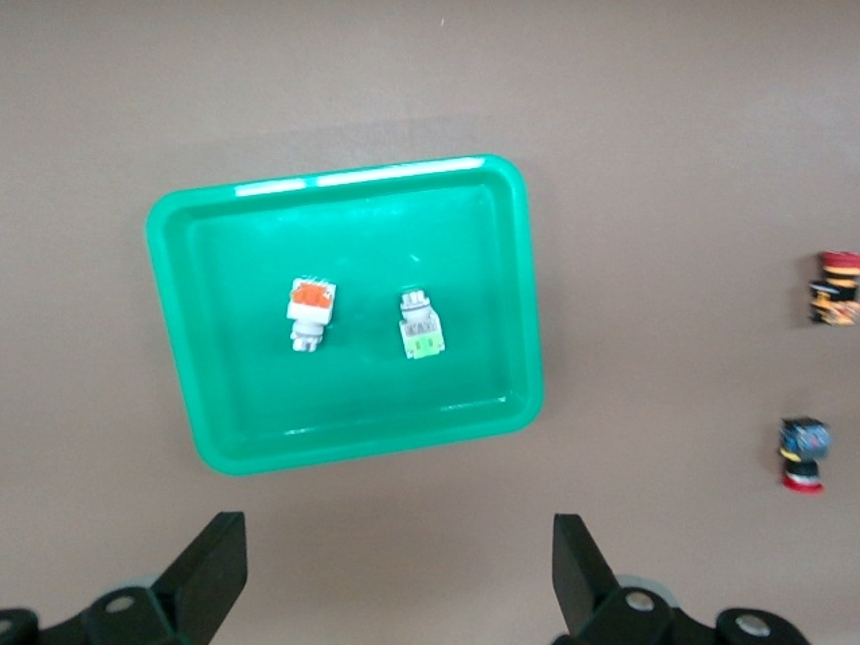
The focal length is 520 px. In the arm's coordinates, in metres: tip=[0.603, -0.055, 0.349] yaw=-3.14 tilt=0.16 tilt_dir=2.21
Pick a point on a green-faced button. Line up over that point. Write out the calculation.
Green-faced button: pixel (418, 324)
Going straight down, the gripper lands at: (388, 315)
Offset right in the image ~ 0.027 m
Offset up in the image ~ -0.004 m
Image right, in the arm's axes = (cos(yaw), sin(yaw)) = (cos(-3.14), sin(-3.14)) = (-1.000, -0.002)
Image up, in the arm's axes = (-sin(yaw), cos(yaw)) = (0.002, -1.000)
Move = offset right * image right + offset up * image up = 0.027 * (-1.000, -0.002) + (-0.004) * (0.002, -1.000) = (-0.027, 0.004) m
Goal = tip + move = (0.603, -0.055) + (-0.027, 0.004) = (0.576, -0.051) m
Distance to move = sqrt((-0.027)**2 + 0.004**2) = 0.027 m
Lined up before moving (within 0.02 m)? 0.027 >= 0.02, so no
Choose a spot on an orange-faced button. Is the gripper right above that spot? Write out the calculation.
Orange-faced button: pixel (312, 309)
Going straight down, the gripper lands at: (388, 315)
Offset right in the image ~ -0.067 m
Offset up in the image ~ 0.014 m
Image right, in the arm's axes = (cos(yaw), sin(yaw)) = (cos(-3.14), sin(-3.14)) = (-1.000, -0.002)
Image up, in the arm's axes = (-sin(yaw), cos(yaw)) = (0.002, -1.000)
Move = offset right * image right + offset up * image up = -0.067 * (-1.000, -0.002) + 0.014 * (0.002, -1.000) = (0.067, -0.014) m
Goal = tip + move = (0.603, -0.055) + (0.067, -0.014) = (0.670, -0.069) m
Distance to move = sqrt(0.067**2 + (-0.014)**2) = 0.068 m
Lined up (within 0.02 m)? 0.068 >= 0.02, so no
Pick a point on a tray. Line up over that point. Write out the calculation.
Tray: pixel (227, 376)
Going straight down, the gripper lands at: (388, 315)
Offset right in the image ~ -0.156 m
Offset up in the image ~ -0.054 m
Image right, in the arm's axes = (cos(yaw), sin(yaw)) = (cos(-3.14), sin(-3.14)) = (-1.000, -0.002)
Image up, in the arm's axes = (-sin(yaw), cos(yaw)) = (0.002, -1.000)
Move = offset right * image right + offset up * image up = -0.156 * (-1.000, -0.002) + (-0.054) * (0.002, -1.000) = (0.156, 0.054) m
Goal = tip + move = (0.603, -0.055) + (0.156, 0.054) = (0.759, -0.001) m
Distance to move = sqrt(0.156**2 + 0.054**2) = 0.165 m
Lined up before moving (within 0.02 m)? 0.165 >= 0.02, so no
